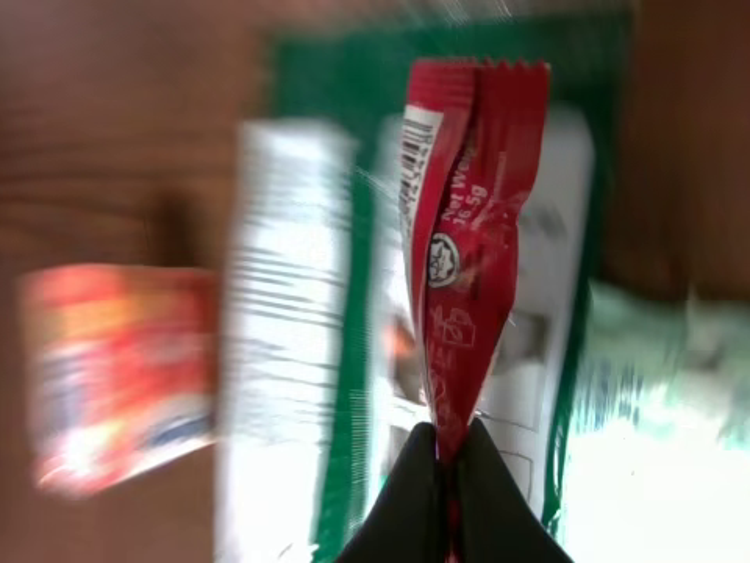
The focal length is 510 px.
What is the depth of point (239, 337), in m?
0.192
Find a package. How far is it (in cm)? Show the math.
Location: (119, 319)
Edge pixels: (117, 266), (117, 480)
Size in the image = 480 - 266 = 214 px
Real size: about 7.3 cm
Depth = focal length * real size / size in the image = 510 * 7.3 / 214 = 17.4 cm
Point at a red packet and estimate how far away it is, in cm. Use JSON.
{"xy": [472, 124], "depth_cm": 8.2}
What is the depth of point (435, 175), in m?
0.083
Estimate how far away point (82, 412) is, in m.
0.161
